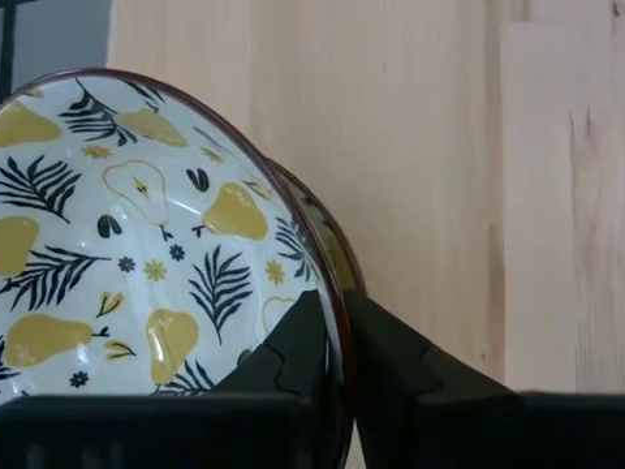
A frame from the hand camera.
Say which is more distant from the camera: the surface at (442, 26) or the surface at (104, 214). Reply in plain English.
Of the surface at (442, 26) and the surface at (104, 214), the more distant from the viewpoint is the surface at (442, 26).
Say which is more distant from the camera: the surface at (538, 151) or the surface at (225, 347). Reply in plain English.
Of the surface at (538, 151) and the surface at (225, 347), the more distant from the viewpoint is the surface at (538, 151).
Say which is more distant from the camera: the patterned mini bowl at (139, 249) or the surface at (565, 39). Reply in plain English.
Of the patterned mini bowl at (139, 249) and the surface at (565, 39), the more distant from the viewpoint is the surface at (565, 39).
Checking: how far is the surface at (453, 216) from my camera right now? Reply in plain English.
From the lens, the surface at (453, 216) is about 8.2 inches away.
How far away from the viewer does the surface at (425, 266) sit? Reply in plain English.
From the lens, the surface at (425, 266) is about 7.9 inches away.
